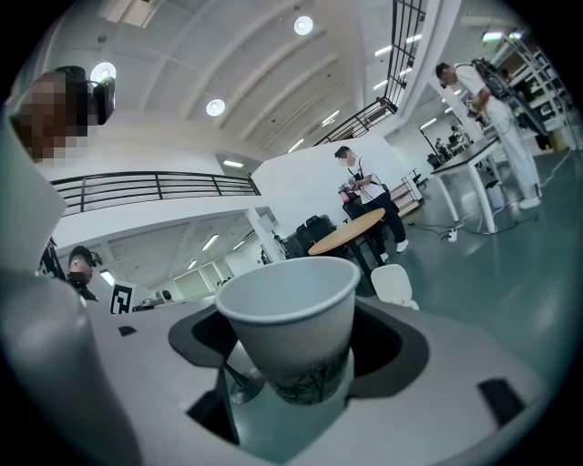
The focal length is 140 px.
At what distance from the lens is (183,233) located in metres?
3.139

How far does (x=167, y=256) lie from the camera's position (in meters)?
3.580

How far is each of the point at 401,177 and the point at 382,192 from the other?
191.8 cm

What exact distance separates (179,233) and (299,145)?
7615mm

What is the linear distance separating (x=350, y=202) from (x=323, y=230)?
83.8cm

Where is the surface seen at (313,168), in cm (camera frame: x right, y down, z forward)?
(57.2, -174.7, 354.4)

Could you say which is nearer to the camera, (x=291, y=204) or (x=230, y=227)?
(x=291, y=204)

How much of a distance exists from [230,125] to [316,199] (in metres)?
4.819

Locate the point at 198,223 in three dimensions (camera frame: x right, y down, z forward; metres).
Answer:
(-2.365, -0.236, 3.060)

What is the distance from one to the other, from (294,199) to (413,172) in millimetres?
4343

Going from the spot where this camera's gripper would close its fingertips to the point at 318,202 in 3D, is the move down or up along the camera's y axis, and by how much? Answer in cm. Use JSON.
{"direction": "up", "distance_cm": 87.8}

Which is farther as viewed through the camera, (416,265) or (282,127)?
(282,127)

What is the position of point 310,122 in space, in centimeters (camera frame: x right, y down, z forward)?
(94.2, -601.5, 631.5)

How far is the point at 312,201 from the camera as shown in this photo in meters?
3.736

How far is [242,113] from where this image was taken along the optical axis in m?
4.274

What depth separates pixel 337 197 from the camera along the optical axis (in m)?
3.395

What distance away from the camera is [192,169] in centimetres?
309.6

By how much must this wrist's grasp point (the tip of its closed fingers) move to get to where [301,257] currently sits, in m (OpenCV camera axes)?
(0.204, 0.528, 3.157)

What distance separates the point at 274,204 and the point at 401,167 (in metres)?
3.674

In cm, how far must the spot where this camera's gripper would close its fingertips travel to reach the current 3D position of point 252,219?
388.3

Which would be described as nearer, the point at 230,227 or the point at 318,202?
the point at 318,202

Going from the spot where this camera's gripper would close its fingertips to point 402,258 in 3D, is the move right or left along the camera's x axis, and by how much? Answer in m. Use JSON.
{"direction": "right", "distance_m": 1.380}

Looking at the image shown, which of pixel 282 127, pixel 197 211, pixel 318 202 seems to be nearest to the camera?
pixel 197 211

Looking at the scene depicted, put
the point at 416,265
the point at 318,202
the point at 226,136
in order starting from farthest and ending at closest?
the point at 226,136 → the point at 318,202 → the point at 416,265

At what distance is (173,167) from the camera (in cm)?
262.2

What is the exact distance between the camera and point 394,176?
270.5 centimetres

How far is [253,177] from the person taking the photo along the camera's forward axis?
4.556 metres
